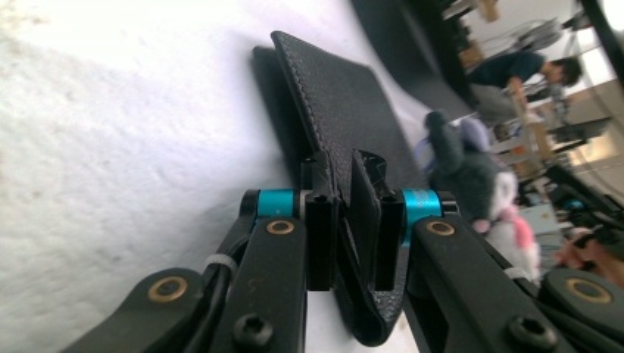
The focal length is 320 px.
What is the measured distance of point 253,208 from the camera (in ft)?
0.264

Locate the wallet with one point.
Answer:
[346,111]

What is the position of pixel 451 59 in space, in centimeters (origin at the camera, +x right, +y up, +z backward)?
(20.1, 16.9, -45.9)

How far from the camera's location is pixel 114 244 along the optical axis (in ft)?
0.216

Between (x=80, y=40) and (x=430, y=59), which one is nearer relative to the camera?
(x=80, y=40)

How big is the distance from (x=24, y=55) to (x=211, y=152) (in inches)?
1.74

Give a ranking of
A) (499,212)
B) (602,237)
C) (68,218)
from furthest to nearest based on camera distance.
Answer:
1. (602,237)
2. (499,212)
3. (68,218)

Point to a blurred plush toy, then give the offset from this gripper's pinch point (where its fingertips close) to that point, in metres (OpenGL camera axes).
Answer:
(479, 177), offset (0.106, 0.007, -0.107)

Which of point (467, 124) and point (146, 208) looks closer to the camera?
point (146, 208)

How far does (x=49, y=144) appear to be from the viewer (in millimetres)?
62

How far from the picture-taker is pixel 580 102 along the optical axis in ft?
9.150

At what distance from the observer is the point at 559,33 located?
298.1 centimetres

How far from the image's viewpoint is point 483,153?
228 millimetres

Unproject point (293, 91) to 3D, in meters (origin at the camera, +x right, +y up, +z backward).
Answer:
(-0.006, 0.030, -0.112)

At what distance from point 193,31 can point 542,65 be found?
11.495 feet

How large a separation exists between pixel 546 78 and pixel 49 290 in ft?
11.990

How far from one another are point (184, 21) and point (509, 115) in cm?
329.1

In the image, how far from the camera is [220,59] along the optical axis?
0.107 m

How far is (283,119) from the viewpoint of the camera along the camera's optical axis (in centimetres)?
11.4
